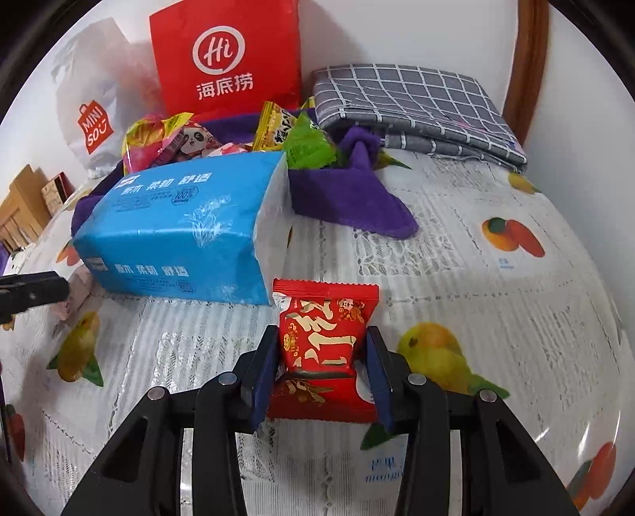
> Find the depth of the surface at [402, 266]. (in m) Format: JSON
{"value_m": 0.157}
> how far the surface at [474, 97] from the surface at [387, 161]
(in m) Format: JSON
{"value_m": 0.298}
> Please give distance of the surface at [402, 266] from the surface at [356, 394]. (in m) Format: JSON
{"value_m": 0.093}
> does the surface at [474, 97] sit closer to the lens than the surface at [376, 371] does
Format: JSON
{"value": false}
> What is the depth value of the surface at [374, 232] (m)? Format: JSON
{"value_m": 0.177}
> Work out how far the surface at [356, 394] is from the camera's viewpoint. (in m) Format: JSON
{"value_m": 0.092}
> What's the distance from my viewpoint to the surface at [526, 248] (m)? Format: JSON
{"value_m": 0.168}
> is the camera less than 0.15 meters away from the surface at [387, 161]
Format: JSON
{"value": false}
